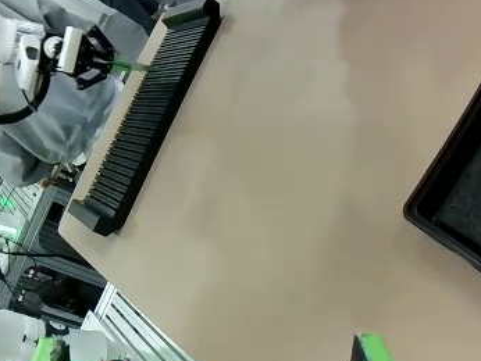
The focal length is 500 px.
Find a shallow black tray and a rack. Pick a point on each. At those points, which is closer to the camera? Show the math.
Shallow black tray: pixel (452, 138), depth ≈ 38.0 cm
Rack: pixel (146, 110), depth ≈ 94.5 cm
Depths: 38.0 < 94.5
Closer: shallow black tray
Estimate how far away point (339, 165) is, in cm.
51.8
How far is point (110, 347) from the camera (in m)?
1.027
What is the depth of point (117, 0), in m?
3.393
